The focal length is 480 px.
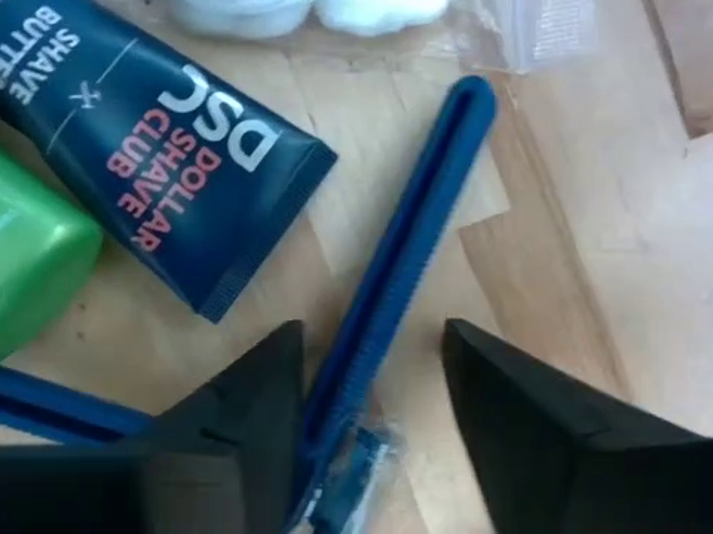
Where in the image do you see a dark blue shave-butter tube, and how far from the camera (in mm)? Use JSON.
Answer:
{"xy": [132, 103], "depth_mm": 86}

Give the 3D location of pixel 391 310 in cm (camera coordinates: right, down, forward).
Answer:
(0.7, 0.9, 10.3)

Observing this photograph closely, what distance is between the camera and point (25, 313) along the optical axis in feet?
0.28

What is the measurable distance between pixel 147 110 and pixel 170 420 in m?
0.06

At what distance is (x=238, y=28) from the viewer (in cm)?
9.8

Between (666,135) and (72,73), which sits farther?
(666,135)

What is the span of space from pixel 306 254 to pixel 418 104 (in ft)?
0.13

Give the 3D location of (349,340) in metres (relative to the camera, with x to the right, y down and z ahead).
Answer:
(-0.002, 0.016, 0.104)

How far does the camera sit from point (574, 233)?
4.27 inches

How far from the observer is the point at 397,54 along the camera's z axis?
0.10 meters

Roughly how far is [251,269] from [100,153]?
3.5 centimetres

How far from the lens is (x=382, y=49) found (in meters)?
0.10

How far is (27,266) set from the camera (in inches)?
3.16

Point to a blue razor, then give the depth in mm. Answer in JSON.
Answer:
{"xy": [388, 282], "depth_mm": 103}

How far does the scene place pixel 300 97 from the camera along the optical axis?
0.10 meters

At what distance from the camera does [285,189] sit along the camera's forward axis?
9.7cm

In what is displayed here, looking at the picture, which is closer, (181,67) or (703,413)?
(181,67)

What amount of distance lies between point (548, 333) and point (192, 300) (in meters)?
0.08
